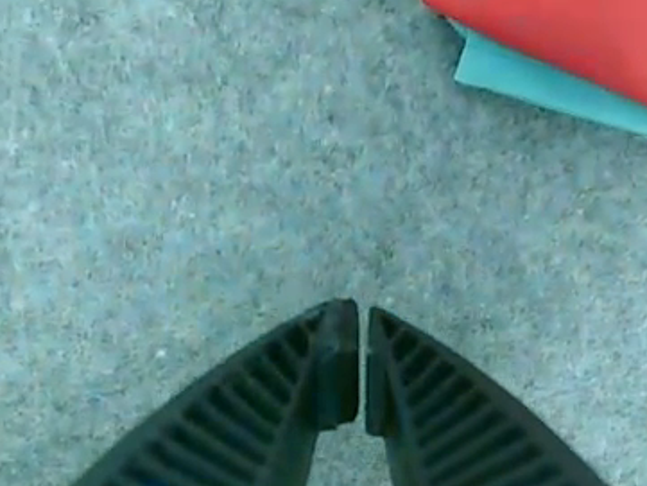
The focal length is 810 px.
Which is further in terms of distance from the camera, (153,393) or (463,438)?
(153,393)

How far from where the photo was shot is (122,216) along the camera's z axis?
0.248m

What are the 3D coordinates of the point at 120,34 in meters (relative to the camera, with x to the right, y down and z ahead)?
(-0.059, -0.061, 0.241)

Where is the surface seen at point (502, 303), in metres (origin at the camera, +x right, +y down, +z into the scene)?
(0.057, 0.020, 0.256)

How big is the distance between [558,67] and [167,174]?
0.390 ft

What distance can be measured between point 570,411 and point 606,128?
93 millimetres

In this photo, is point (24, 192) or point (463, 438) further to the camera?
point (24, 192)

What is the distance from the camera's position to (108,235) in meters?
0.249

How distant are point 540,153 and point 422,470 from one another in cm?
17.2

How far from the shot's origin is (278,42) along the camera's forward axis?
243 mm

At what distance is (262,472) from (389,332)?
0.037 m

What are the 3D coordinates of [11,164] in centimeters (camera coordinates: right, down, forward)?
(-8.9, -2.3, 24.5)

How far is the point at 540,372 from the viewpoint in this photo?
0.259 m

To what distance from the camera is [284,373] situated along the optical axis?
4.73 inches

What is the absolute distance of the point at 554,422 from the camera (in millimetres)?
262

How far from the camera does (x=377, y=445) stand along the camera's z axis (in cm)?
25.8

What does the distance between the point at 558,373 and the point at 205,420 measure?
7.07 inches

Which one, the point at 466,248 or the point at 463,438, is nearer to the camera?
the point at 463,438

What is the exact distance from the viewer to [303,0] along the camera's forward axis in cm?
24.1

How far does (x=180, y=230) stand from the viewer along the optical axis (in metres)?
0.249

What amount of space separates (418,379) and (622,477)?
0.600 feet
